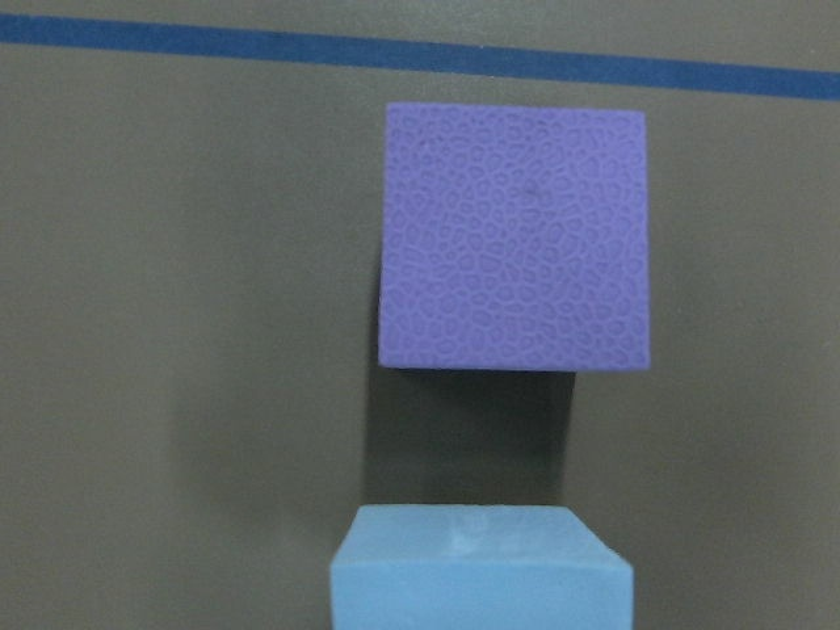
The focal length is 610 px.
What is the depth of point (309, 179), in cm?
19.8
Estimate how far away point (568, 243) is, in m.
0.137
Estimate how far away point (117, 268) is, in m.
0.194
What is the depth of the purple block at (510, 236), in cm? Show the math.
Physical size ≈ 6.0 cm
Edge pixels: (383, 234), (646, 239)
Size in the image = √((646 - 383)² + (239 - 234)²) = 263 px
Distance = focal length × physical size / size in the image = 610 × 6.0 / 263 = 13.9 cm
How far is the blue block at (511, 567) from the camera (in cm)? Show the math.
Physical size ≈ 5.9 cm
Edge pixels: (331, 567), (630, 567)
Size in the image = 630 - 331 = 299 px
Distance = focal length × physical size / size in the image = 610 × 5.9 / 299 = 12.0 cm
